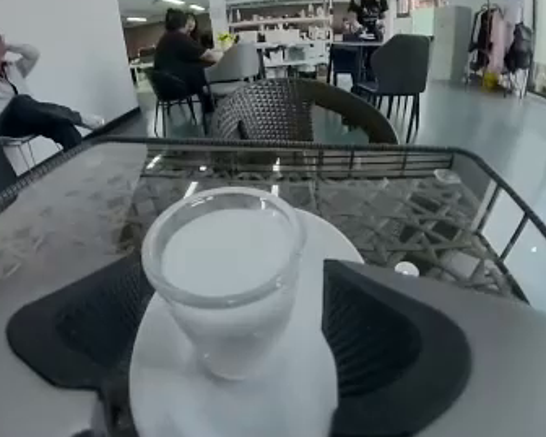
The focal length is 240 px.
From the viewpoint of this photo, point [31, 166] is 1.3 m away.
Point [231, 10] appears at a camera distance of 3.1 m.
Point [160, 4] and point [72, 10] differ in depth, and the closer of them is point [72, 10].
The depth at point [91, 43] is 1.5 m.
Measured from the camera, point [189, 75] is 1.6 m away.
In this image, the depth of point [132, 104] is roughly 2.4 m.
A string stretched from point [160, 4] to point [189, 75] would measure 5.2 m.
